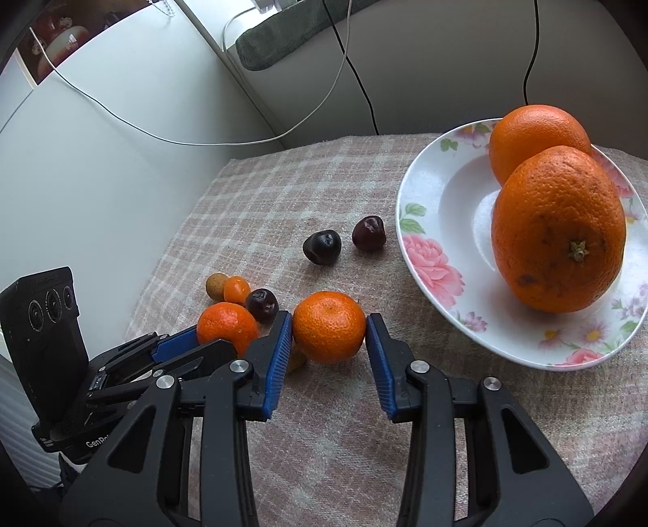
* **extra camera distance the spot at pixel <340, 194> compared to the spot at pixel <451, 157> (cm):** 7.0
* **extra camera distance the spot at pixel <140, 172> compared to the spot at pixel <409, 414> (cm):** 22.9
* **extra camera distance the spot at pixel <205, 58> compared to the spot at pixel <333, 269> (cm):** 14.5
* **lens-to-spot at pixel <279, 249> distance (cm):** 21.7
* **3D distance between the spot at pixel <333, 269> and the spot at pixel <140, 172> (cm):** 34.3
